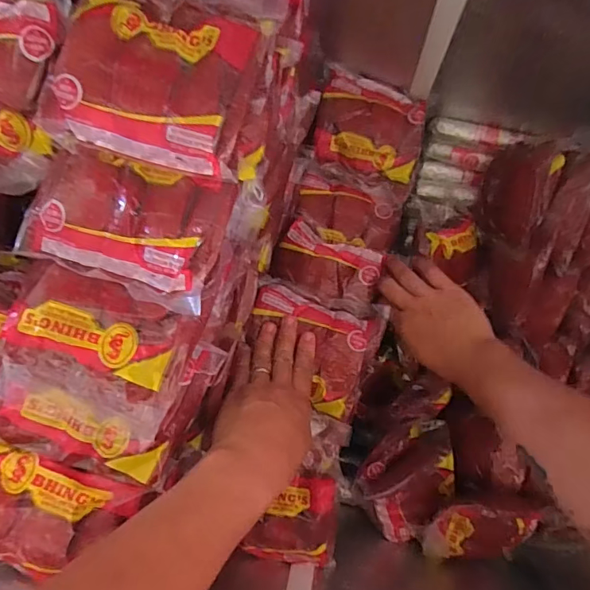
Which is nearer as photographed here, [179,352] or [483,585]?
[179,352]

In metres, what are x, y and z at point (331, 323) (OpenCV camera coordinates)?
(0.036, 0.028, 0.444)

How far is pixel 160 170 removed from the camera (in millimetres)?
303

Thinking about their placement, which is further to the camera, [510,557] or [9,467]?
[510,557]

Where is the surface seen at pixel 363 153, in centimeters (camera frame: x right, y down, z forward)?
(7.8, -16.0, 51.2)

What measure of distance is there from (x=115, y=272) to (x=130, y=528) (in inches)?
6.32

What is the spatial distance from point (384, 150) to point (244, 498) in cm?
38.7

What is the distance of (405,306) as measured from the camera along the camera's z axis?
0.443 meters

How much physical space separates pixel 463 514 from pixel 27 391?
1.428 feet

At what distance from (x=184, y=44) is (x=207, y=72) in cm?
2.5

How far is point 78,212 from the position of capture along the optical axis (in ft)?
1.020

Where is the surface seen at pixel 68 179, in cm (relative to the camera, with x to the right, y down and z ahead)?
(-15.6, -8.0, 31.2)

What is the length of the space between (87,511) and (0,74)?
30.4cm

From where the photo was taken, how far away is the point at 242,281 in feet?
1.315

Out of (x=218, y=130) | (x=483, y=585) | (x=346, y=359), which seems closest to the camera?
(x=218, y=130)

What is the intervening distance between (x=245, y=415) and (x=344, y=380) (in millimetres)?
125

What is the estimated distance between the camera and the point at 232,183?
31.1 cm

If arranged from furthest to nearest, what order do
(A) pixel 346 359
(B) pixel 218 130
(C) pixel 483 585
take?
(C) pixel 483 585
(A) pixel 346 359
(B) pixel 218 130

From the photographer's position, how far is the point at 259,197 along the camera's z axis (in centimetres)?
35.7

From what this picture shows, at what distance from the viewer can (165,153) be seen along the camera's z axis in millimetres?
301

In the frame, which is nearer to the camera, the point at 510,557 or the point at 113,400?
the point at 113,400

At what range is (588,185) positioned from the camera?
1.516ft

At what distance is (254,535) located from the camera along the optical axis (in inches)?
16.23
